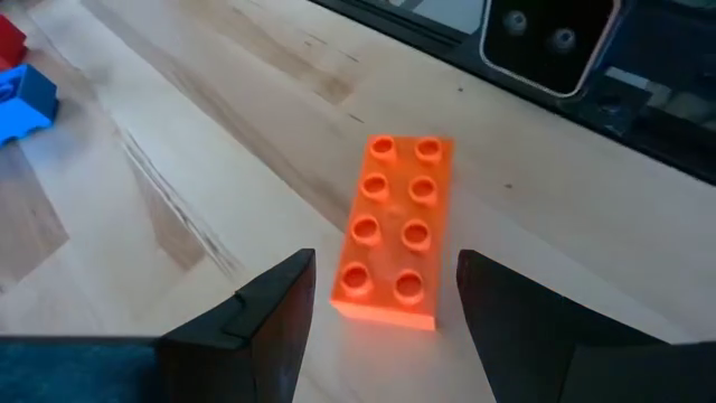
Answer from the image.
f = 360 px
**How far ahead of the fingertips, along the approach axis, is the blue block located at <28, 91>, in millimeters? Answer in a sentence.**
That'd be 122 mm.

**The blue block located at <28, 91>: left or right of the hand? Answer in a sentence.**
I'm going with left.

